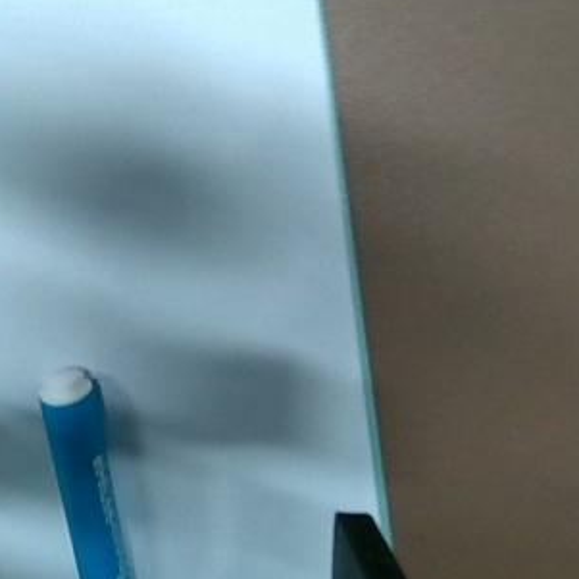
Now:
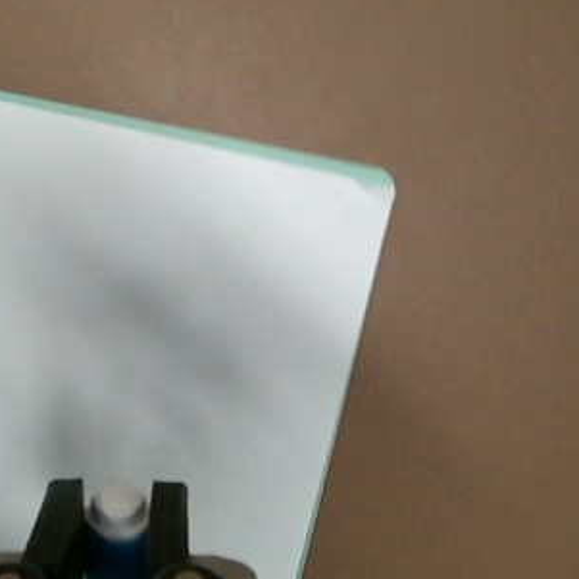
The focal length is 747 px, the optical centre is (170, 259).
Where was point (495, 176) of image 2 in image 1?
out of view
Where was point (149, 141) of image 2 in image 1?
out of view
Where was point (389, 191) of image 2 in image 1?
out of view
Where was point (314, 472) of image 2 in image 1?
[343, 339]
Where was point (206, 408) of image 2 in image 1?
[136, 310]
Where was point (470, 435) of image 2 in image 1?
[572, 185]
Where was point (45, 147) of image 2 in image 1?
out of view
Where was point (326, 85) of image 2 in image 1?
out of view
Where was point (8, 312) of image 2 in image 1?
out of view
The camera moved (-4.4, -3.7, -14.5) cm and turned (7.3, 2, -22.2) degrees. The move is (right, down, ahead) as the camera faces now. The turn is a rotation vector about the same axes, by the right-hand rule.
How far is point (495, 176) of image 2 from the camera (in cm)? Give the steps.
Match in image 1: out of view, so can't triangulate
Estimated depth: about 33.8 cm
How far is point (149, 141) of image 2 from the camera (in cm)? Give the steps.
Match in image 1: out of view, so can't triangulate
Estimated depth: about 34.1 cm
